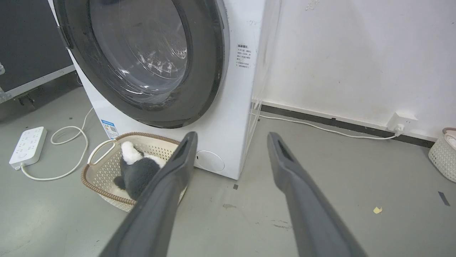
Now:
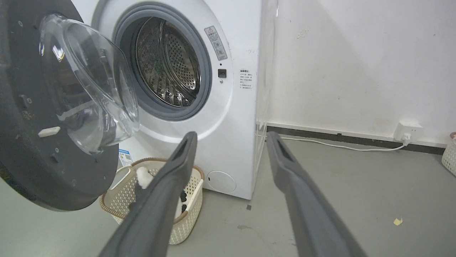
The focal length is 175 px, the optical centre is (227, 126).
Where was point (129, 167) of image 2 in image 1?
[114, 141]
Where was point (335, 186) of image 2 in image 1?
[322, 171]
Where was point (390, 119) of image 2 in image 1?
[387, 108]
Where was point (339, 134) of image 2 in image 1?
[333, 118]
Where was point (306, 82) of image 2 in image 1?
[308, 61]
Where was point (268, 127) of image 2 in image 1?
[262, 106]
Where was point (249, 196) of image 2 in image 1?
[236, 176]
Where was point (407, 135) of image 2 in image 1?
[400, 126]
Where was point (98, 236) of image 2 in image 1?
[83, 208]
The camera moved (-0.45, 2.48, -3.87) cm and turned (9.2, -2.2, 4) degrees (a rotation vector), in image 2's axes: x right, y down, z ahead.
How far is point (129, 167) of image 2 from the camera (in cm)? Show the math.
In image 1: (114, 141)
Lens distortion: small
Corrected for the turn = (114, 141) rotated by (-9.2, 2.2, -4) degrees = (122, 177)
Parallax in y = 177 - 167 = 10 px
Pixels from centre = 177 - 126 = 51 px
Depth = (focal length * move down - pixels from centre * move ahead) / parallax = (175 * 2.48 - 51 * (-3.87)) / 10 = (434 - (-197.37)) / 10 = 631.37 / 10 = 63.1 cm
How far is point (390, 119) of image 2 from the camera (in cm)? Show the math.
In image 1: (387, 108)
Lens distortion: too large to triangulate
Depth ≈ 84.5 cm
